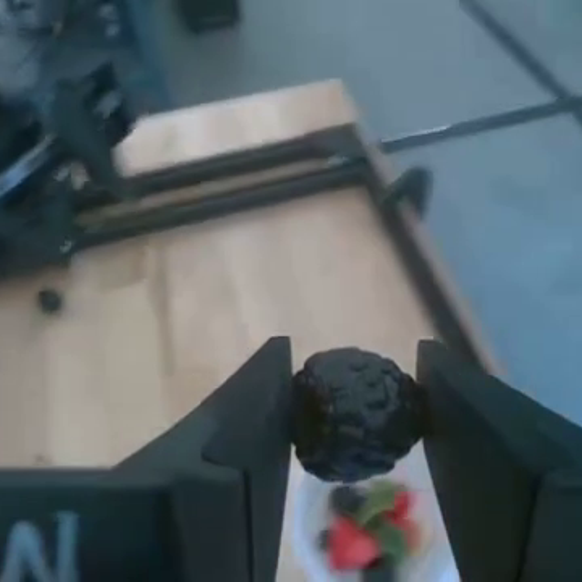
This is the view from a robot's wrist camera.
how wide the blackberry at [356, 395] is? Give it in centimeters. 2.3 cm.
Please compute the straight-line distance between the strawberry at [353, 544] and the blackberry at [356, 395]. Give it in centimeters. 29.5 cm.
